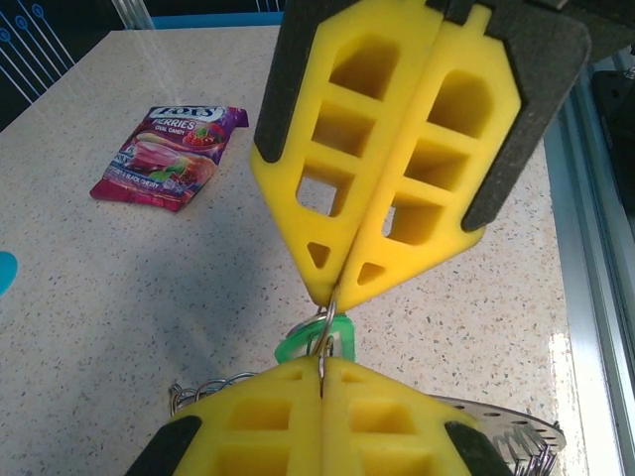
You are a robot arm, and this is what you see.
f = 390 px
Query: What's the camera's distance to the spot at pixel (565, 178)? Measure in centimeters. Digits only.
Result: 35.9
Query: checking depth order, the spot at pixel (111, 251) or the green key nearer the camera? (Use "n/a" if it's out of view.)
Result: green key
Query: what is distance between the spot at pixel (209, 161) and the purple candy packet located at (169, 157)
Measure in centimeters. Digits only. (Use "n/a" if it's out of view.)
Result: 4.4
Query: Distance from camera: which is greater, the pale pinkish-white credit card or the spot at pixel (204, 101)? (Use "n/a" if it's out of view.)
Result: n/a
